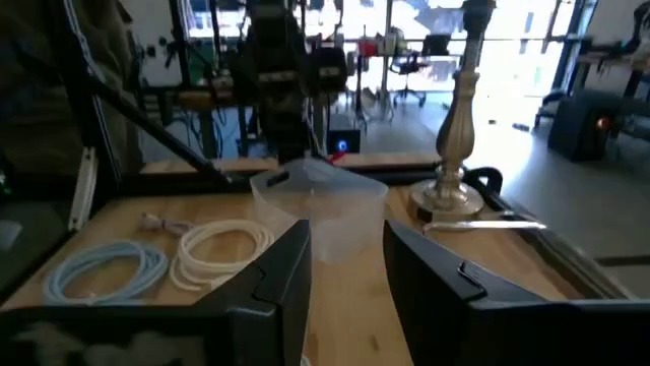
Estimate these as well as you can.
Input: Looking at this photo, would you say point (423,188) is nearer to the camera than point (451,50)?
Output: Yes.
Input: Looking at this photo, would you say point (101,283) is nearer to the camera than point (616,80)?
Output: Yes.
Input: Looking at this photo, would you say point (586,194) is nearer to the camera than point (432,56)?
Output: Yes.
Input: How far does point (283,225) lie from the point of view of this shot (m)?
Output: Approximately 0.51 meters.
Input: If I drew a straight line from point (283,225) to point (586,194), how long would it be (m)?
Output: Approximately 2.87 meters.
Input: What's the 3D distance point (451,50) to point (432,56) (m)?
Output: Approximately 0.25 meters.
